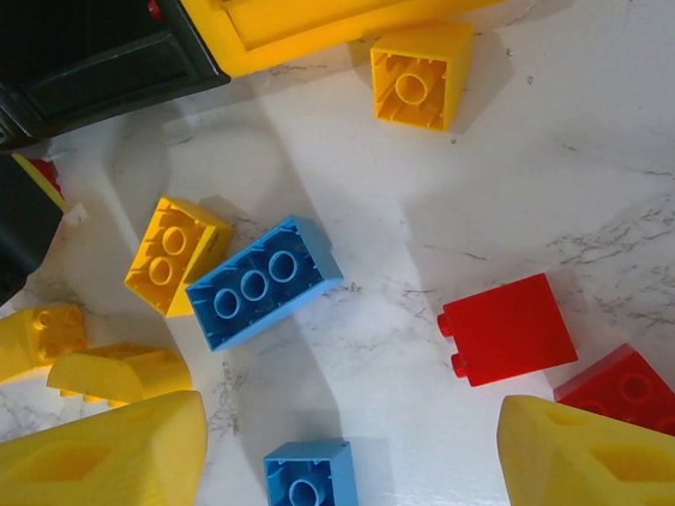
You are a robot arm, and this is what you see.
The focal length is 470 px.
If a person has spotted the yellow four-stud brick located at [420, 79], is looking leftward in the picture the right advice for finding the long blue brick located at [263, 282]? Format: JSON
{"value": "yes"}

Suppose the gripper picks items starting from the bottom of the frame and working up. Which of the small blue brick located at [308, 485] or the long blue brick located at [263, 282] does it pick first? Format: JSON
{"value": "the small blue brick"}

